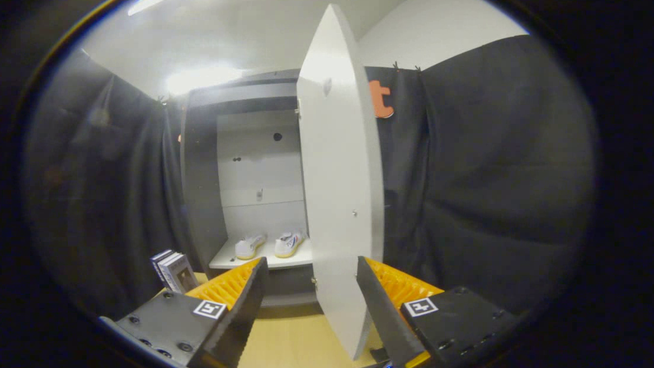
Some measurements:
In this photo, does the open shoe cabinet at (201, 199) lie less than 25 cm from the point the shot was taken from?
no
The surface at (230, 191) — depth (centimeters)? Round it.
72
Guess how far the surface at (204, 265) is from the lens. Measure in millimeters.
431
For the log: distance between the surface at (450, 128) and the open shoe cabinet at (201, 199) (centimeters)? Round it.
113
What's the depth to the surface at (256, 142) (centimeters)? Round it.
75
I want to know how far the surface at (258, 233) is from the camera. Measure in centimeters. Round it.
72
